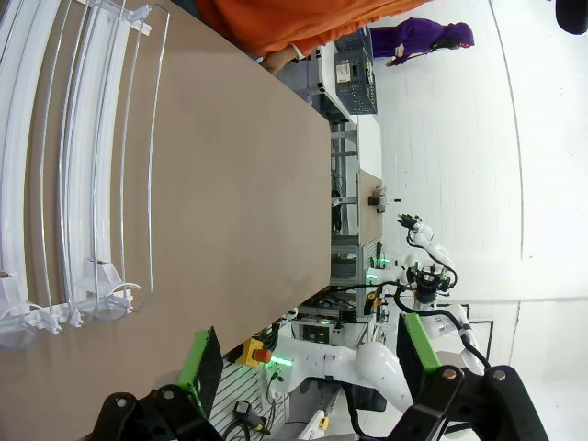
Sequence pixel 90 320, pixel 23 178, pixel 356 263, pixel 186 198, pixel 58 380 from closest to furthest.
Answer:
pixel 23 178, pixel 58 380, pixel 90 320, pixel 186 198, pixel 356 263

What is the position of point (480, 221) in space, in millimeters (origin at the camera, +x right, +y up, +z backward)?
(2272, 203, -3772)

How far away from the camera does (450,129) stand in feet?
12.583

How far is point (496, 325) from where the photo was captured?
3724 mm

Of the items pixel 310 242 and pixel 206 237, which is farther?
pixel 310 242

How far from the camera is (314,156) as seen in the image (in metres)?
1.023

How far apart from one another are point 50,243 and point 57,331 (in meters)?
0.091

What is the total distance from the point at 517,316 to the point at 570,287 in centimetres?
84.7

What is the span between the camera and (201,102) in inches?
19.77

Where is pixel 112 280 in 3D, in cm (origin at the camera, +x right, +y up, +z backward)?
(-19.4, -4.4, -30.3)

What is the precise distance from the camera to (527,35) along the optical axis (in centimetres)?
326.0

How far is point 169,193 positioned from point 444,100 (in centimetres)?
433.0

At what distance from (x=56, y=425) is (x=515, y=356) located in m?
4.776

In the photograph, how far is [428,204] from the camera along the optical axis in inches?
157.61

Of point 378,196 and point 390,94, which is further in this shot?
point 390,94

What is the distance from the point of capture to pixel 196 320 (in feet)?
1.684

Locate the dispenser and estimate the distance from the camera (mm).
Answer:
[73, 155], 295 mm

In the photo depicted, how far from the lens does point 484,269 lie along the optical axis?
3780 mm
